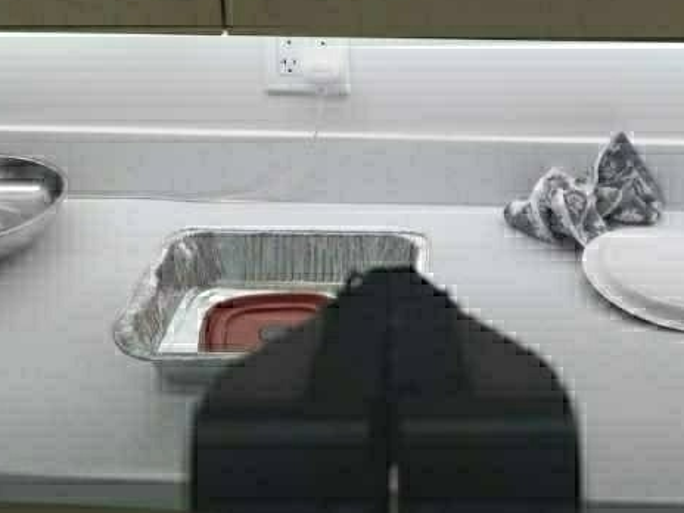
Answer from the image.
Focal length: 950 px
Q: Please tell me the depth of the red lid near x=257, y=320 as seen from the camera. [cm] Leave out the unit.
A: 94.2
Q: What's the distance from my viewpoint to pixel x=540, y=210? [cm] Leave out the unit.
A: 109.7
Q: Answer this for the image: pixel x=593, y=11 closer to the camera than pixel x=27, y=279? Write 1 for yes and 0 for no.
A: 1
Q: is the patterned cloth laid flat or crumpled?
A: the cloth is crumpled up in a bunch.
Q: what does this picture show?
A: a dark gripper in front of a light countertop with a foil tray holding a red lid-like item, a metal bowl or pan on the left, and a patterned cloth and a white plate on the right.
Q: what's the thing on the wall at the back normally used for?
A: plugging in electrical devices
